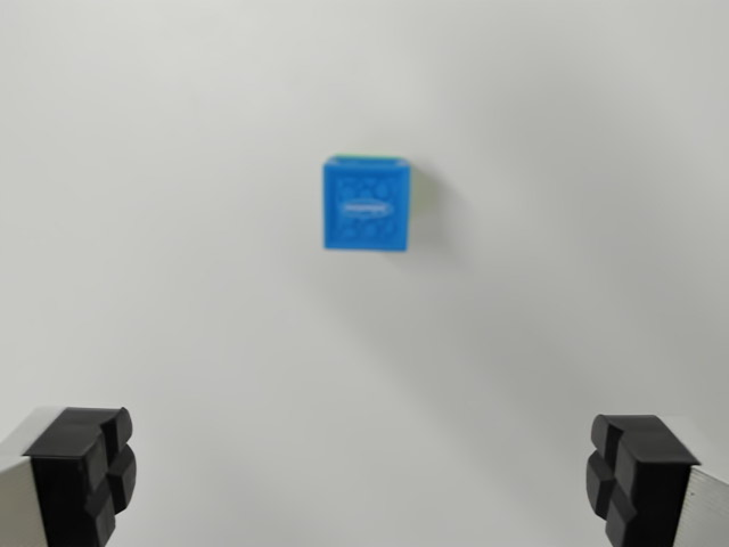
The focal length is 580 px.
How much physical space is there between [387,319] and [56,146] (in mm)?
294

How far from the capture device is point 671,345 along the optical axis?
19.31 inches

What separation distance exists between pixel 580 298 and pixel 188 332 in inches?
12.97

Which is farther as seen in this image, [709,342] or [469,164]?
[709,342]

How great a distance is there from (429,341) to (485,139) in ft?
0.56

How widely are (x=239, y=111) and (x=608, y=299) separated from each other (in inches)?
13.07

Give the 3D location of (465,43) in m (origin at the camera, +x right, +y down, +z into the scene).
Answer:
(0.068, -0.170, 0.427)

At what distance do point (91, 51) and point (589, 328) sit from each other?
447 mm

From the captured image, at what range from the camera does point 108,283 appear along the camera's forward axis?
1.570 feet

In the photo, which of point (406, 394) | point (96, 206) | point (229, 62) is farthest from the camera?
point (406, 394)

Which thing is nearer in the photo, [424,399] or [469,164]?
[469,164]

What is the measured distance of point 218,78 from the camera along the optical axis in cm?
43.4

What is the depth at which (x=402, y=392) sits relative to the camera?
1.658 ft

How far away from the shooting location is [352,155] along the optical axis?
0.45 m

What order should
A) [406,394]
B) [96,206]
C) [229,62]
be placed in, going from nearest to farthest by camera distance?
[229,62] < [96,206] < [406,394]

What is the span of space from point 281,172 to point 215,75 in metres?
0.09

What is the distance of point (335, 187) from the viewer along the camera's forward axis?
357 millimetres

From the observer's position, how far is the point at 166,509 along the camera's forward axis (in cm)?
53.9

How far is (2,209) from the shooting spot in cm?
46.2

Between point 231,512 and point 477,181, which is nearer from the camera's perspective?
point 477,181

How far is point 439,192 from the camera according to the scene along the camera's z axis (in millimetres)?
455

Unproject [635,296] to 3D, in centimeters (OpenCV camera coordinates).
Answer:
(21.7, 1.8, 47.9)

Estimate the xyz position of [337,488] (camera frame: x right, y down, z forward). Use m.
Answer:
(-0.032, 0.196, 0.533)
